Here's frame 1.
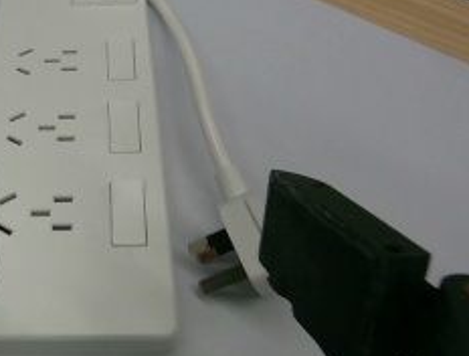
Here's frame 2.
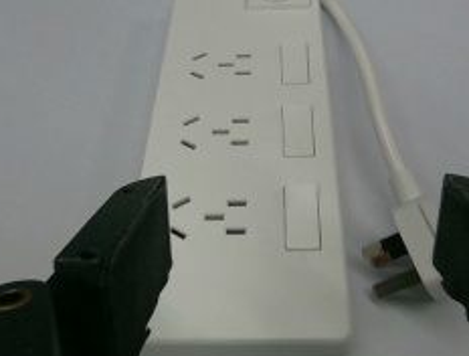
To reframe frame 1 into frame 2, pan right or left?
Left.
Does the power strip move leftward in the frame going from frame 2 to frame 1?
Yes.
